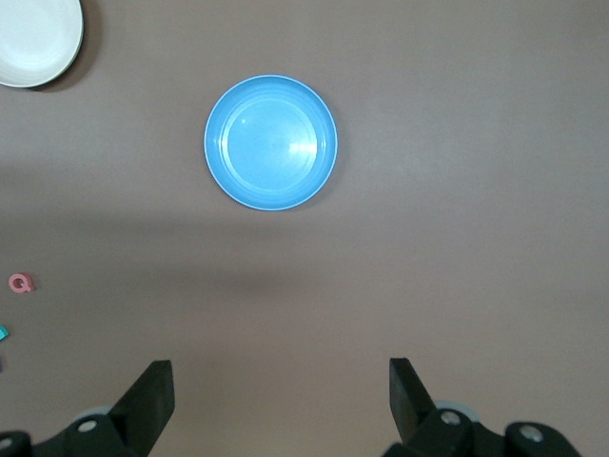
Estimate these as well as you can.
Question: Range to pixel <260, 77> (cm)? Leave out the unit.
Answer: 53.0

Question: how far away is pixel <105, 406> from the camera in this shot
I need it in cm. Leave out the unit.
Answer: 64.1

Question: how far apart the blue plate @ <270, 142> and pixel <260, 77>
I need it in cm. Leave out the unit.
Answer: 9.3

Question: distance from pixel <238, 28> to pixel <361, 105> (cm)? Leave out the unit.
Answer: 21.7

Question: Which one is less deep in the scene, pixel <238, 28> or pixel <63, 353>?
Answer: pixel <238, 28>

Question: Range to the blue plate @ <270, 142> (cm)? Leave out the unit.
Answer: 56.2

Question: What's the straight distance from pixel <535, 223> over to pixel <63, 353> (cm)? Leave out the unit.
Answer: 81.0

